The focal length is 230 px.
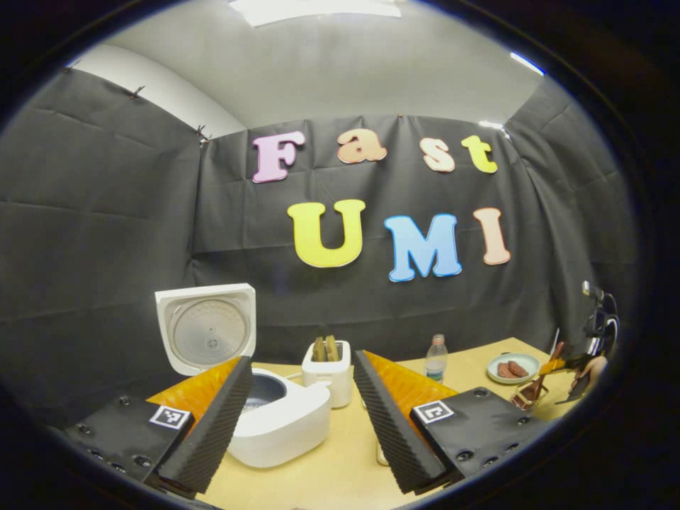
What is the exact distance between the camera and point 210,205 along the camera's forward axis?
1.064m

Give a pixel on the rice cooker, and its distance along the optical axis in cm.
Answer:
(275,418), 26.7 cm

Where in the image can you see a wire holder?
(528, 395)

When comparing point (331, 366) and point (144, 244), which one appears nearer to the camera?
point (331, 366)

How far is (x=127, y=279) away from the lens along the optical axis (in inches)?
23.60

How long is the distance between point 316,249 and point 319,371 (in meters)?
0.597

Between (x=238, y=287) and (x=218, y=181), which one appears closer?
(x=238, y=287)

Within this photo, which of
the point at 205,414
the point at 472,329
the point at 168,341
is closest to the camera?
the point at 205,414

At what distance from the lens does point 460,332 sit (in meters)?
0.882

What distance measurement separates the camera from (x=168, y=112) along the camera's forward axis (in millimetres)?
783

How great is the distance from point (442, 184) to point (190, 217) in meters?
1.326

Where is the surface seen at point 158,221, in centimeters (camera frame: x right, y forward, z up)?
(-83.9, 79.8, 18.8)

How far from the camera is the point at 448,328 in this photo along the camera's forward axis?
899 millimetres

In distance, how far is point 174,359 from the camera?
14.64 inches

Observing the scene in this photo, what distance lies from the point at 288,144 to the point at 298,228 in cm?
56.9

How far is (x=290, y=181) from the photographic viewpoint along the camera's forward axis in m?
1.056

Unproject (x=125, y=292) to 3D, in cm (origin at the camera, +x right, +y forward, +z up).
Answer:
(-83.3, 58.2, -17.1)

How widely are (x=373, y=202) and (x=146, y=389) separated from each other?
1.409 metres

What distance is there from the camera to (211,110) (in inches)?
76.14
